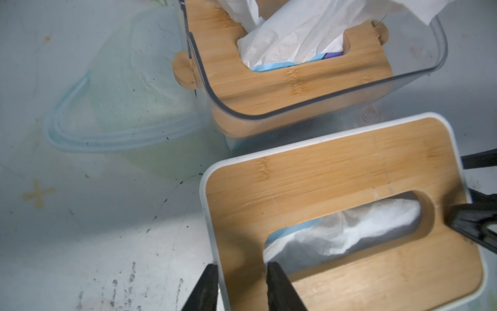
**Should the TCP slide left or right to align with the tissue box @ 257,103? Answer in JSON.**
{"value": "right"}

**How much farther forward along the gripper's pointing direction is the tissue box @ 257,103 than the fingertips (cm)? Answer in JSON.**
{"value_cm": 7.0}

